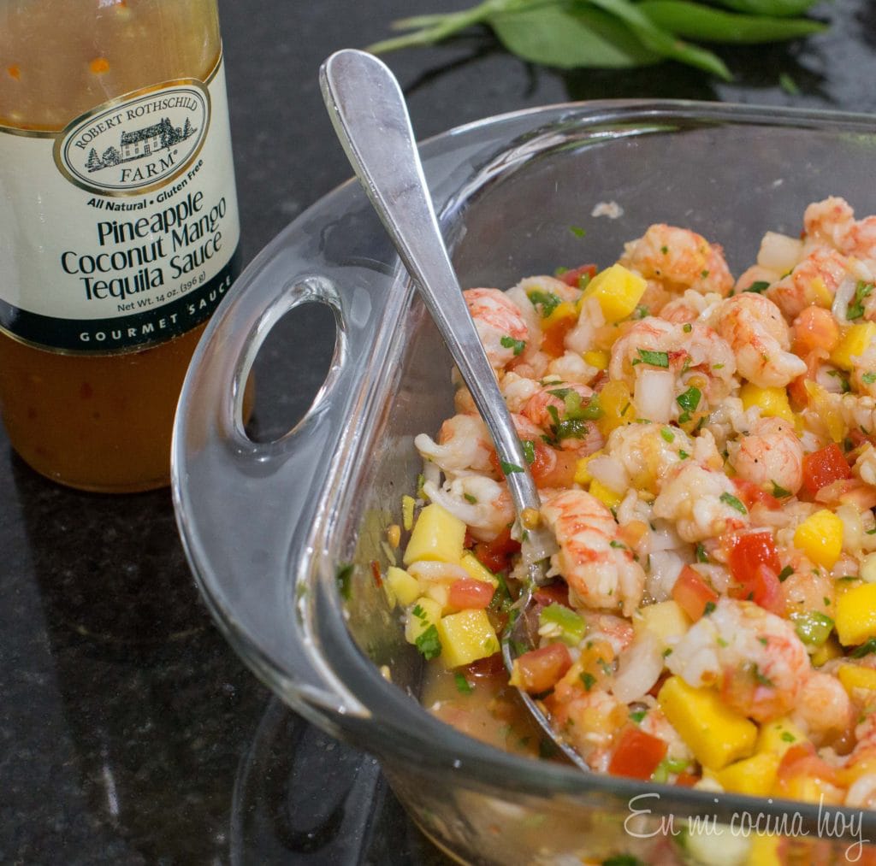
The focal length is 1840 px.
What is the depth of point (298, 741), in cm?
48.3
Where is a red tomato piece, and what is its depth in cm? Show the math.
Position in the image: (541, 668)
Endpoints: (514, 684), (569, 651)
Span in the image = √((569 − 514)² + (684 − 651)²) = 64 px
Actual span ≈ 1.5 cm
Depth = focal length × actual span ÷ span in the image = 1840 × 1.5 ÷ 64 = 43.1 cm
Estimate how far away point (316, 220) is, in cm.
50.1
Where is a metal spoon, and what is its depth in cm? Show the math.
Position in the image: (440, 291)
Endpoints: (352, 50), (583, 764)
Span in the image = √((583 − 352)² + (764 − 50)²) = 750 px
Actual span ≈ 20.2 cm
Depth = focal length × actual span ÷ span in the image = 1840 × 20.2 ÷ 750 = 49.6 cm
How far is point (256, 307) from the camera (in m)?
0.47
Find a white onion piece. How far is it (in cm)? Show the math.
Position in the image: (637, 668)
Endpoints: (622, 700), (654, 635)
Span in the image = √((654 − 622)² + (700 − 635)²) = 72 px
Actual span ≈ 1.8 cm
Depth = focal length × actual span ÷ span in the image = 1840 × 1.8 ÷ 72 = 46.0 cm
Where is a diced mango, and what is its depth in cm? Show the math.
Position in the image: (707, 723)
Endpoints: (662, 686), (746, 757)
Span in the image = √((746 − 662)² + (757 − 686)²) = 110 px
Actual span ≈ 2.6 cm
Depth = focal length × actual span ÷ span in the image = 1840 × 2.6 ÷ 110 = 43.5 cm
